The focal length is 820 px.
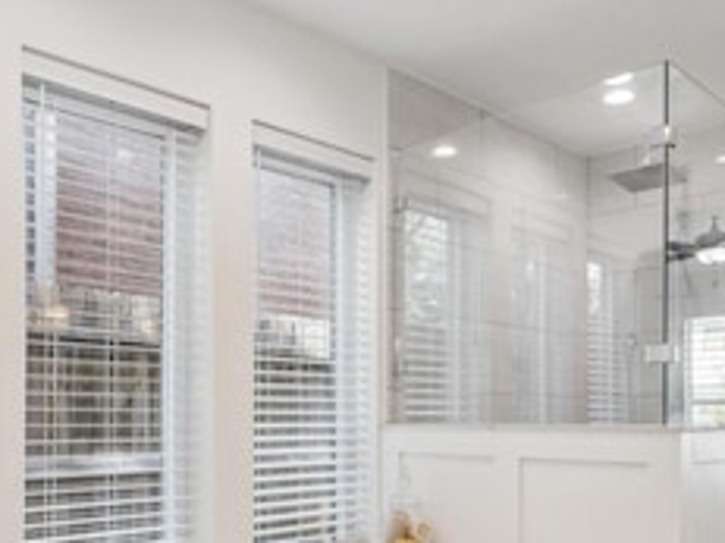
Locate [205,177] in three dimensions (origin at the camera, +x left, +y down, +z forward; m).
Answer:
(0.49, -0.27, 2.57)

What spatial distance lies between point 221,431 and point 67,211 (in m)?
0.78

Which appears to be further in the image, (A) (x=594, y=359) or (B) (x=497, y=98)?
(B) (x=497, y=98)

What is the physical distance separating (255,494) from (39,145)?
1.22 metres

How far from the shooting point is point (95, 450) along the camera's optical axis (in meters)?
2.22

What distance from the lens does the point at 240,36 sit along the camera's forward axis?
9.02ft

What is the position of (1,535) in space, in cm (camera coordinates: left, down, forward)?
(90, 66, 191)

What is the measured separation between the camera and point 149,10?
8.20ft

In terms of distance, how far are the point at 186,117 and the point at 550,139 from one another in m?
1.24

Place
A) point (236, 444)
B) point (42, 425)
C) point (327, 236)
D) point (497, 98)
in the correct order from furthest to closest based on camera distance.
point (497, 98)
point (327, 236)
point (236, 444)
point (42, 425)

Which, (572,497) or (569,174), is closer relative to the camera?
(572,497)

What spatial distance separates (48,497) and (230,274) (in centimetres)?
87

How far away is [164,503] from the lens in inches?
93.2

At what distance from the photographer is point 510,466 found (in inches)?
101

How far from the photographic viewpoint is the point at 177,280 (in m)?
2.51

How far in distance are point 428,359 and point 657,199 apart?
0.96 m

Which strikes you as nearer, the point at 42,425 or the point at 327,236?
the point at 42,425

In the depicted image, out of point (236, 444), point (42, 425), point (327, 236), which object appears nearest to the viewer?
point (42, 425)

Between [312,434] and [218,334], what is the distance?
1.87ft

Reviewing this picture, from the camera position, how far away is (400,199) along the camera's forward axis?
3188 millimetres

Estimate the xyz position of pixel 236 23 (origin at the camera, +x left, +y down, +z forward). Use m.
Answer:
(0.41, -0.76, 2.74)

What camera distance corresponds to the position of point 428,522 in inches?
108

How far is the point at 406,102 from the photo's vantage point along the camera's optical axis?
3.31 m
